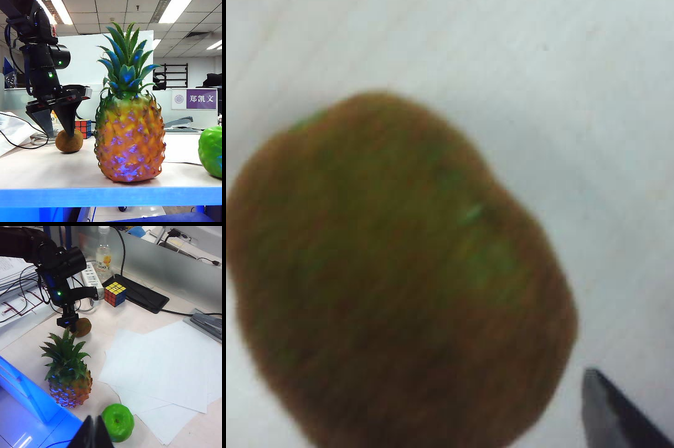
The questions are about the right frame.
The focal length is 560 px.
For the hand to aim right at the kiwi at column 396, row 268, up or down according to its camera? Reply in plain English. It's up.
How far in the gripper's pointing direction does the kiwi at column 396, row 268 lie beyond the fingertips? (in meters) Reply in plain English. Approx. 0.015 metres.
Exercise: find the lateral displacement from the fingertips to the kiwi at column 396, row 268. (in meters) Reply in plain English. It comes to 0.005 metres right.
